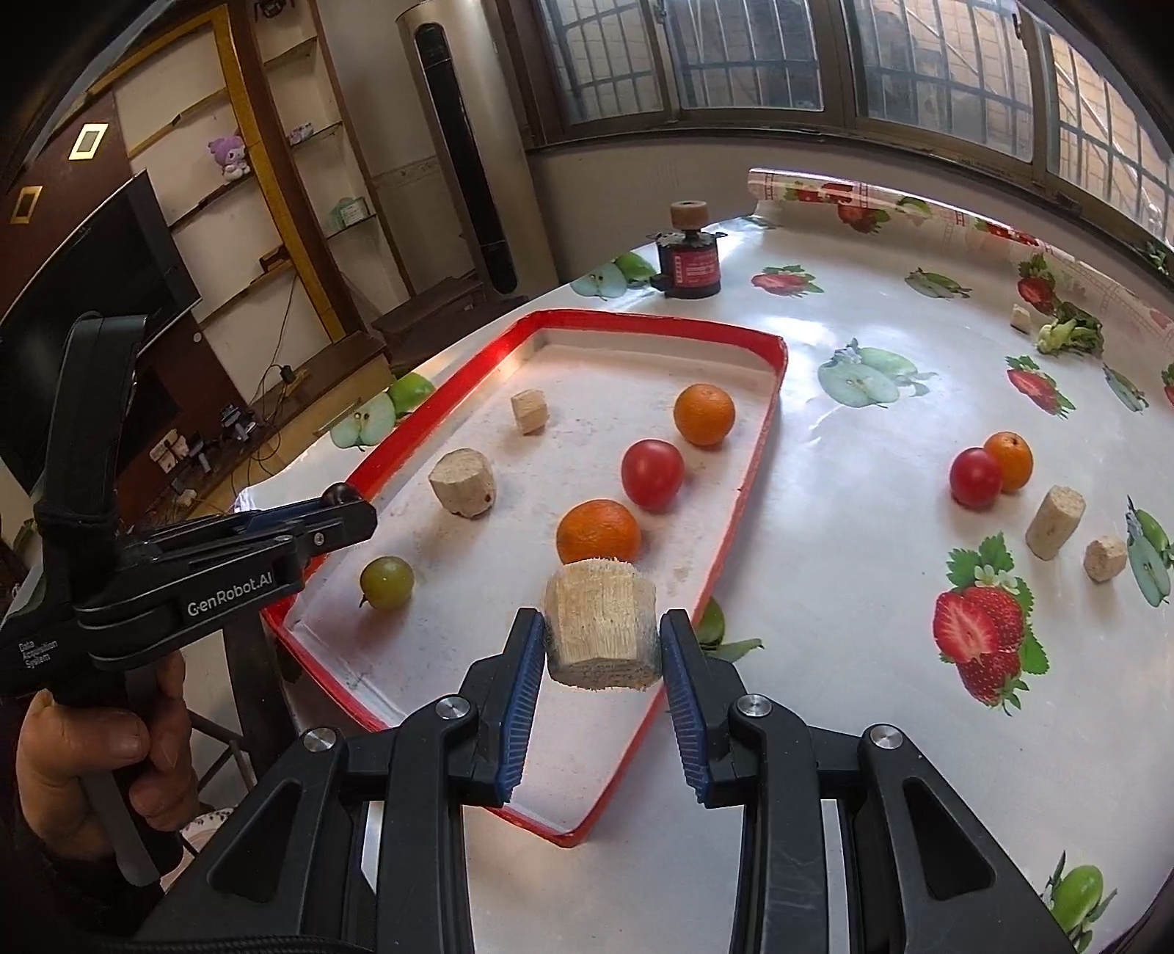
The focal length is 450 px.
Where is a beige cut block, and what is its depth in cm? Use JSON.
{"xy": [601, 607], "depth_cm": 11.3}
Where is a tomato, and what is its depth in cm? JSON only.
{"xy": [654, 465], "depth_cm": 21.0}
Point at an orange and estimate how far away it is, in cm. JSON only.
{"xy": [596, 528], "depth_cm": 18.6}
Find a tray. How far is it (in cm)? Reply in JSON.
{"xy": [613, 376], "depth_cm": 30.8}
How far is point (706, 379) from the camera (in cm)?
28.8
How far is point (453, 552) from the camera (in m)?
0.227
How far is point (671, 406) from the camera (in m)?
0.275
